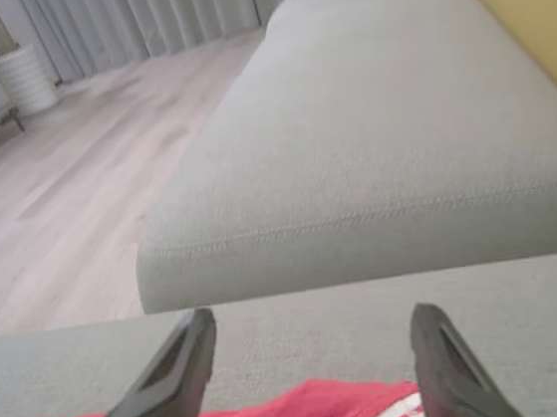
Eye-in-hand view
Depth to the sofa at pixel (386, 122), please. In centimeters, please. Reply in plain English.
The z-distance from the camera to the sofa at pixel (386, 122) is 62.2 centimeters.
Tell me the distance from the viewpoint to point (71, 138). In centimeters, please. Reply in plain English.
Along the camera's viewing axis, point (71, 138) is 252.9 centimeters out.
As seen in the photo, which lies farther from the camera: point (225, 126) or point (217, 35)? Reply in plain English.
Between point (225, 126) and point (217, 35), the one lying at greater depth is point (217, 35).
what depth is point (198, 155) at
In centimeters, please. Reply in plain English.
The range from the camera to point (198, 155) is 73.8 centimeters.
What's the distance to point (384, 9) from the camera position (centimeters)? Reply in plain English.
Relative to the camera, point (384, 9) sits at a depth of 113.5 centimeters.
